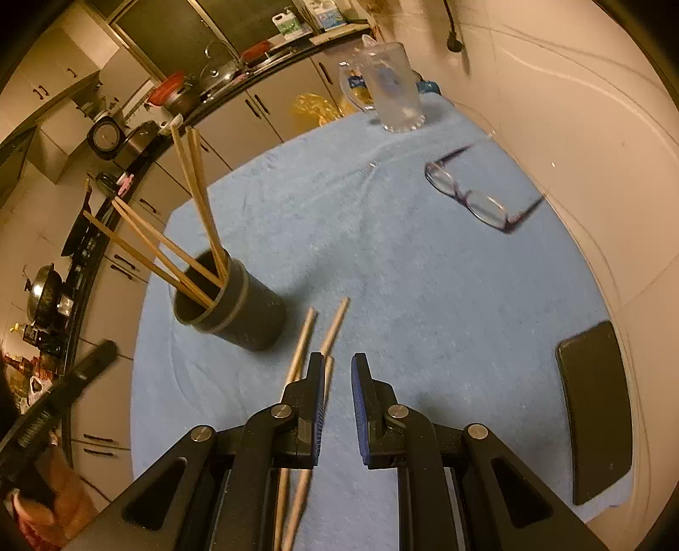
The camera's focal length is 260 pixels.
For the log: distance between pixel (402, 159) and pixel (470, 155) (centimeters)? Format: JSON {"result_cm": 10}
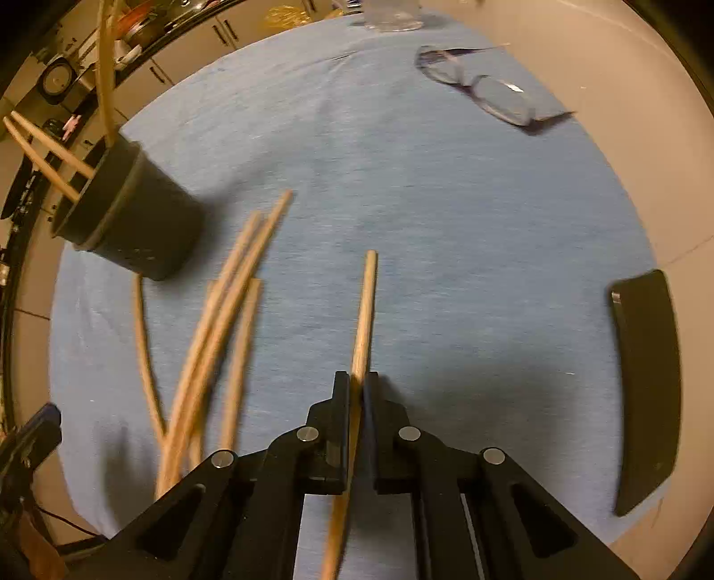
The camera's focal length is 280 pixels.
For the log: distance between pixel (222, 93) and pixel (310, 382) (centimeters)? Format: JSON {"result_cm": 34}
